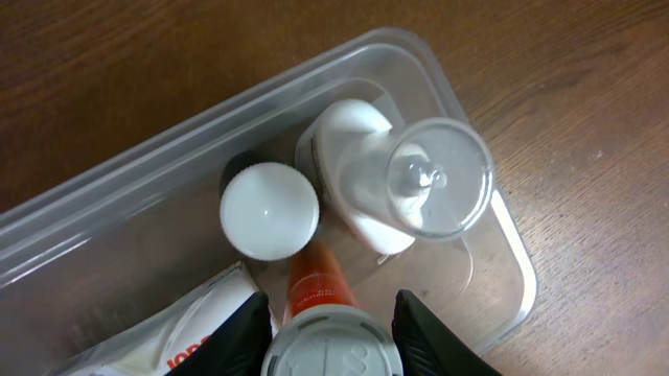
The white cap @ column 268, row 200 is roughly 3 cm across.
